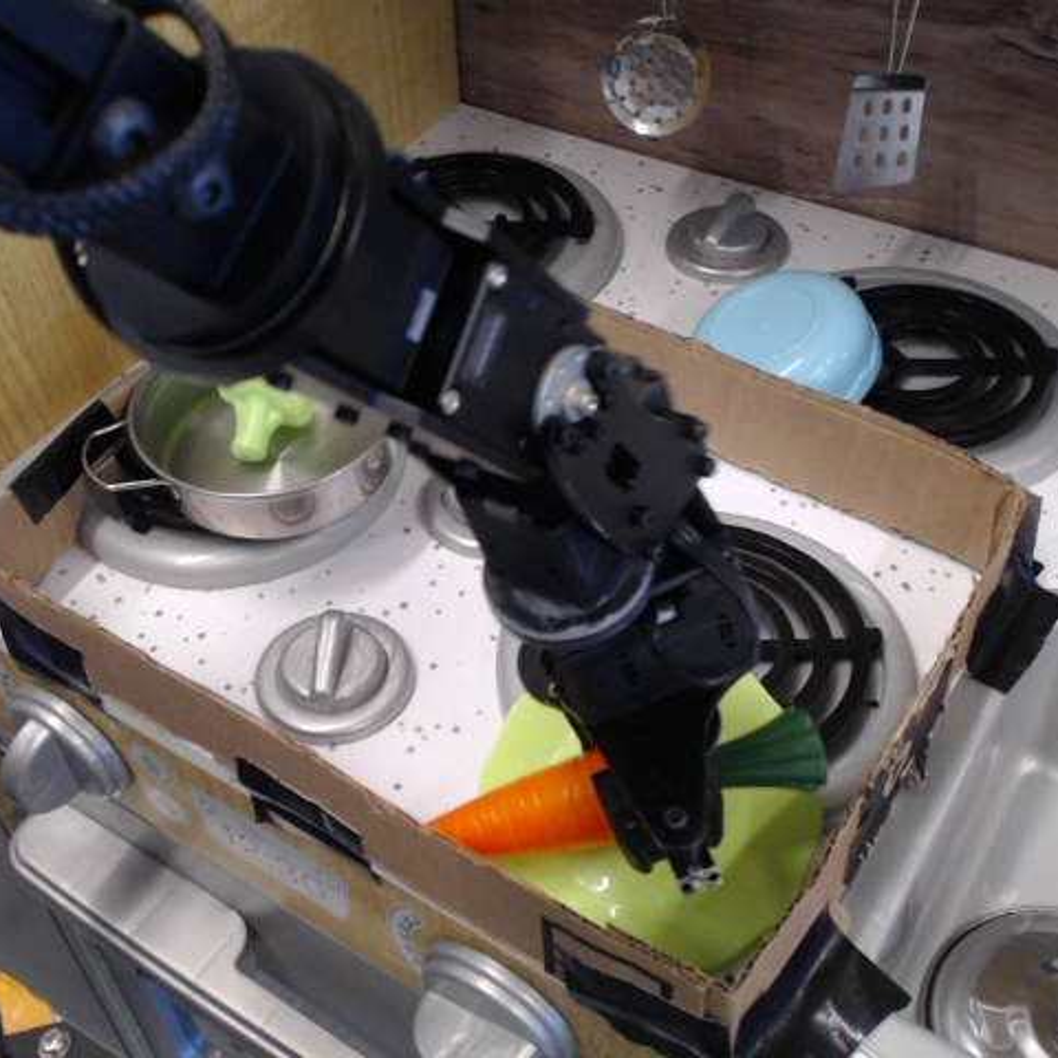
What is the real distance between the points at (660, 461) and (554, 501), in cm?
2.3
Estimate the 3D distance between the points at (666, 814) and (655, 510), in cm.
7.5
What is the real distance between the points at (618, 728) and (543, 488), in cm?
8.0
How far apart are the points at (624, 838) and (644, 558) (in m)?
0.087
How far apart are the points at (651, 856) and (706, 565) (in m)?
0.106
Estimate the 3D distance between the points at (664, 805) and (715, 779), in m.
0.023
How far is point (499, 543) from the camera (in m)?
0.285
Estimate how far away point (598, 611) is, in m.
0.288
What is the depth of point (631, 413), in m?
0.256
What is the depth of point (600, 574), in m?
0.283
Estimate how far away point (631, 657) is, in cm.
30.7
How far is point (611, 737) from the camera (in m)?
0.322
